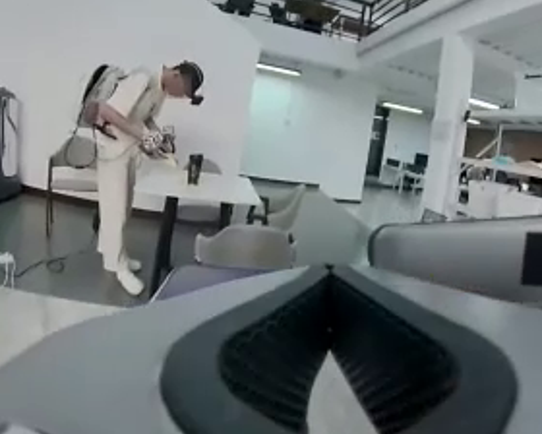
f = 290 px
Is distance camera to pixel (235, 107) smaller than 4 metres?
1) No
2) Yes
2
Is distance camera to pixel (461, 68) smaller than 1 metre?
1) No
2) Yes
1
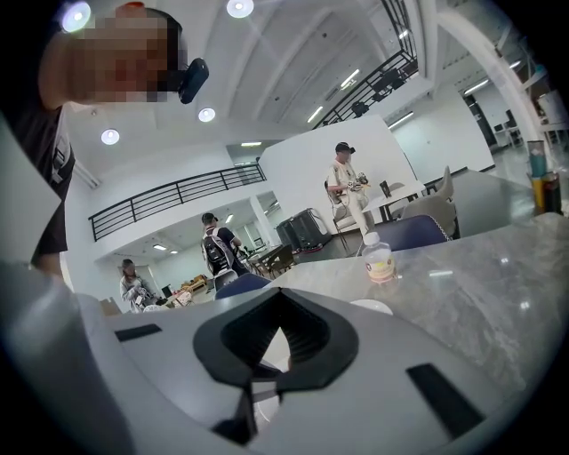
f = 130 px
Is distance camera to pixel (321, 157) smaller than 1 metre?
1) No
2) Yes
1
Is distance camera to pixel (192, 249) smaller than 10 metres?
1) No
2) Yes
2
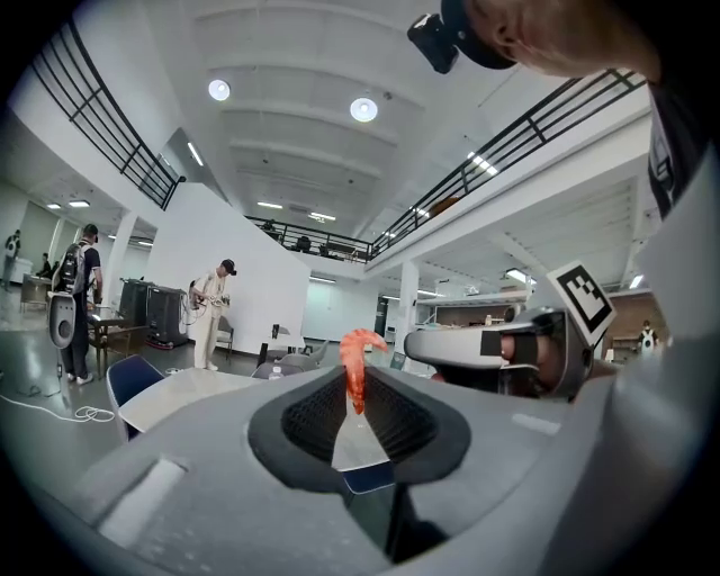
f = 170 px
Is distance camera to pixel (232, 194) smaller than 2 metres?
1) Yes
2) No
2
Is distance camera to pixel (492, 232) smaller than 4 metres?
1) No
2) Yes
2
